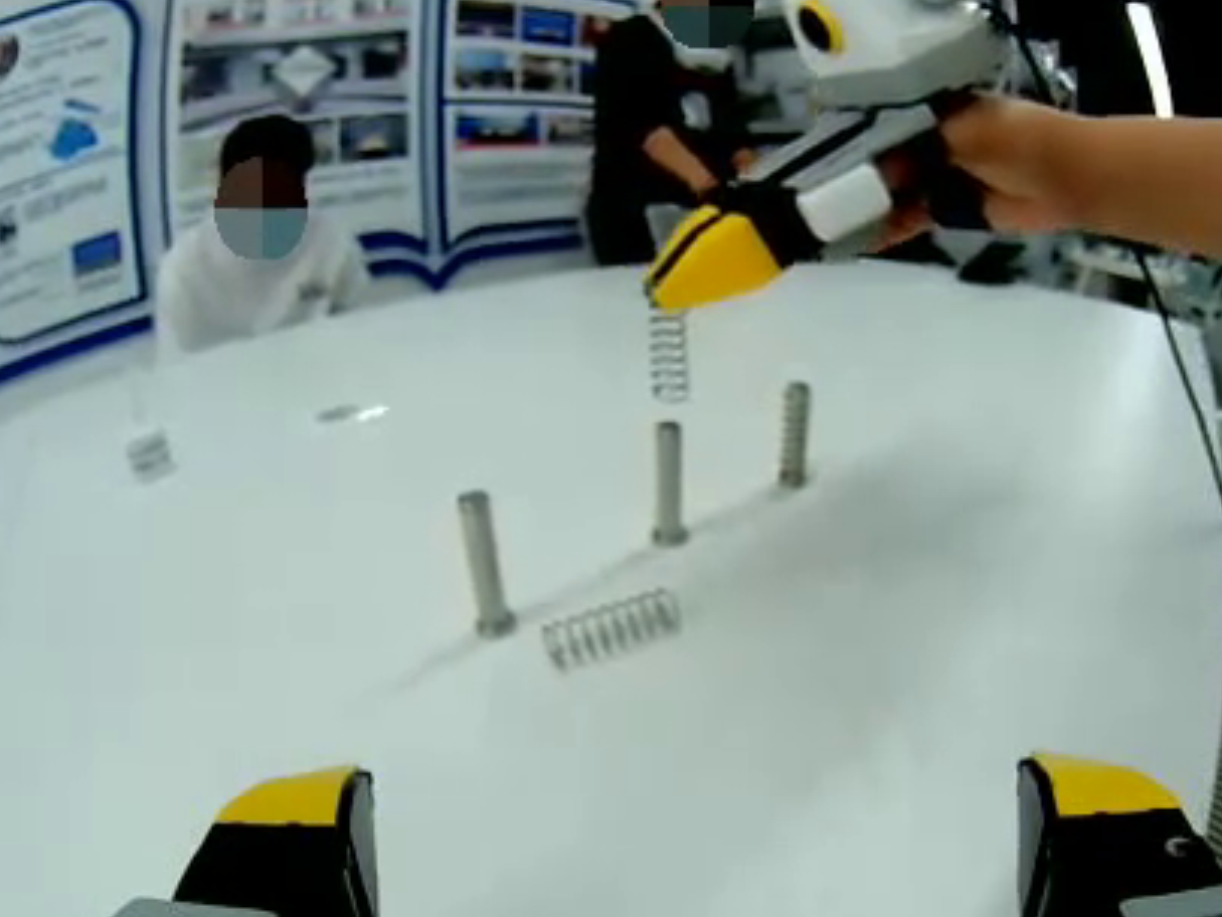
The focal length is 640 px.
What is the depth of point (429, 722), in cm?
19.7
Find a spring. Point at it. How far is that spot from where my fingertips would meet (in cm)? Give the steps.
Where the fingertips would meet: pixel (701, 775), depth ~ 11.6 cm
Spring: pixel (589, 637), depth ~ 24.2 cm
Ahead = object depth - fingertip depth = 24.2 - 11.6 = 12.6 cm
Right of the fingertips ~ -4.0 cm
Down from the fingertips ~ 0.5 cm
Total distance = sqrt(ahead**2 + right**2 + down**2) = sqrt(12.6**2 + (-4.0)**2 + 0.5**2) = 13.2 cm
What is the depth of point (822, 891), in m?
0.142
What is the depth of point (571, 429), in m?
0.448
